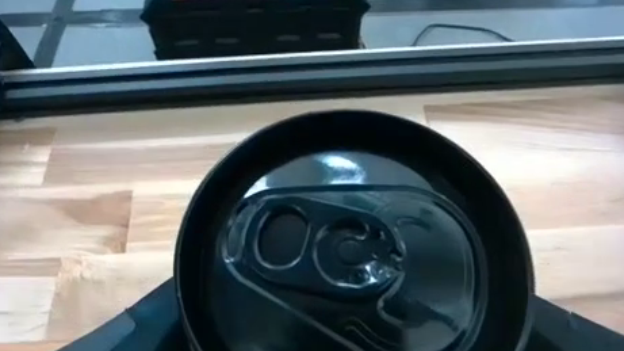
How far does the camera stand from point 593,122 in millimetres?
283

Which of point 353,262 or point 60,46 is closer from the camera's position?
point 353,262

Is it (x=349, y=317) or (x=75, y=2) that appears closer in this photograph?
(x=349, y=317)

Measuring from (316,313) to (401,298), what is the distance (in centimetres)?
1.4

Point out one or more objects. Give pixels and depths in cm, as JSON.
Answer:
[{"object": "black lid", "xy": [351, 256], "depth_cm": 7.1}]

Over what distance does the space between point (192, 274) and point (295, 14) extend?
3.545ft

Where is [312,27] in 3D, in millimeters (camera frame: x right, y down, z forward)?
(-2, -367, 1118)

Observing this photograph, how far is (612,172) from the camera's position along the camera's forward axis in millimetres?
264

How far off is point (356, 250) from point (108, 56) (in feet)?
5.169

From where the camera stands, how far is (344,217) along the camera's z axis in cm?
7.4

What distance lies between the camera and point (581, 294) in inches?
8.86

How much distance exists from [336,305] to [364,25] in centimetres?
161.1

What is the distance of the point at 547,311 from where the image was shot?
77mm

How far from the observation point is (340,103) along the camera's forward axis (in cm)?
29.4

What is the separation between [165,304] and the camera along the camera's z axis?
7.6cm

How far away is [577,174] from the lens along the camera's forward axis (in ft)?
0.864

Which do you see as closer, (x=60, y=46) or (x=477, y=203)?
(x=477, y=203)

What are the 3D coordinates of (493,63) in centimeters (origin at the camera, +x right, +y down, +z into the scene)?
(11.6, -7.2, 28.9)
